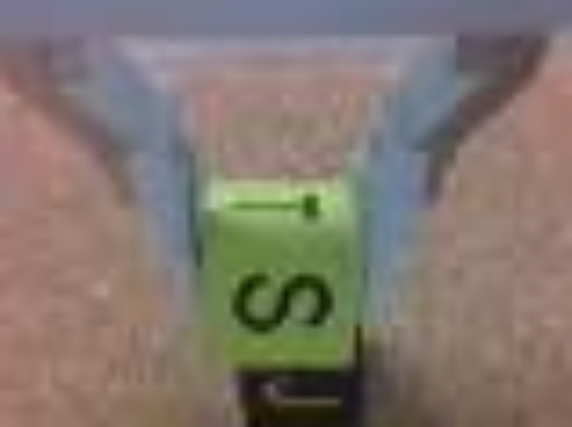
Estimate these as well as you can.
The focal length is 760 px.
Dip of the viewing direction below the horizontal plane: 40 deg
